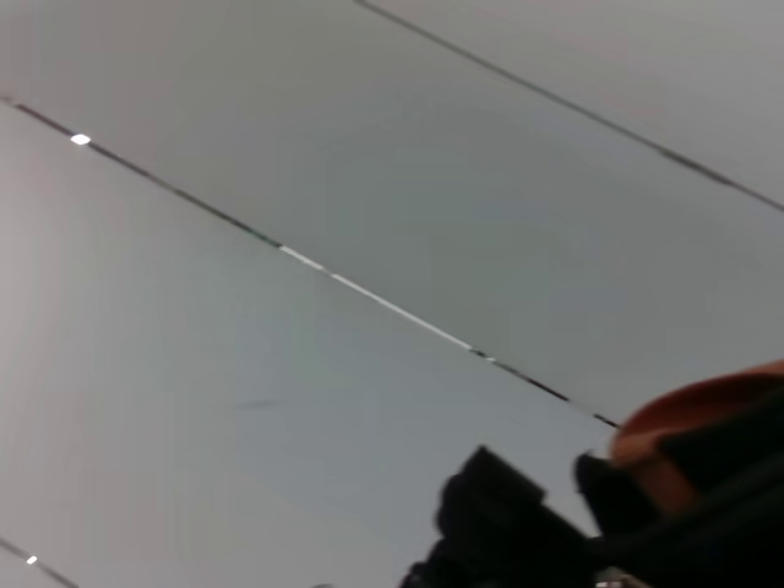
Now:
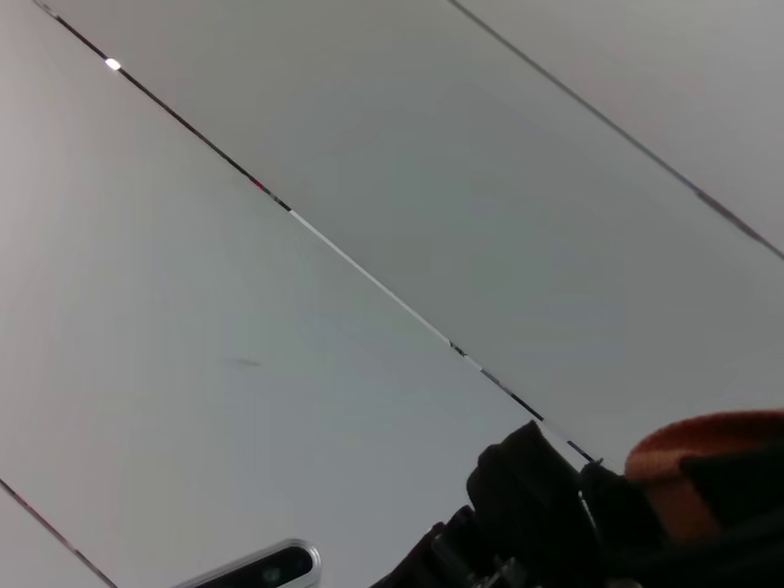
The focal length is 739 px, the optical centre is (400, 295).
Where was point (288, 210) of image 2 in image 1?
[278, 246]
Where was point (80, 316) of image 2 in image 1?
[97, 391]
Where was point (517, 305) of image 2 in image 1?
[516, 294]
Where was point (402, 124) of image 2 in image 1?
[365, 143]
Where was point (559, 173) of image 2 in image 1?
[525, 161]
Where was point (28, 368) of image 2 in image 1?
[57, 450]
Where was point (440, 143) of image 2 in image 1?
[406, 155]
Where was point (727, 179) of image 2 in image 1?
[686, 136]
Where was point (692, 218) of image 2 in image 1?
[662, 179]
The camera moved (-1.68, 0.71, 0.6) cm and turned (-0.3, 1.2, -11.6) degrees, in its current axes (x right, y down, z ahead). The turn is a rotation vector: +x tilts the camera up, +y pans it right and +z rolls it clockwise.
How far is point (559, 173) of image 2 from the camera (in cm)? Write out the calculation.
Match in image 1: (525, 161)
Lens distortion: small
Corrected for the turn = (525, 161) rotated by (0.3, -1.2, 11.6) degrees = (534, 184)
Disparity in x = 534 − 559 = -25 px
Pixels from centre = 534 − 400 = 134 px
Depth = (focal length × move right − pixels from centre × move ahead) / disparity = (739 × (-1.68) − 134 × 0.6) / (-25) = (-1241.52 − 80.4) / (-25) = -1321.92 / (-25) = 52.9 cm
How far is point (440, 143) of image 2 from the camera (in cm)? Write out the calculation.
Match in image 1: (406, 155)
Lens distortion: small
Corrected for the turn = (406, 155) rotated by (0.3, -1.2, 11.6) degrees = (419, 154)
Disparity in x = 419 − 440 = -21 px
Pixels from centre = 419 − 400 = 19 px
Depth = (focal length × move right − pixels from centre × move ahead) / disparity = (739 × (-1.68) − 19 × 0.6) / (-21) = (-1241.52 − 11.4) / (-21) = -1252.92 / (-21) = 59.7 cm
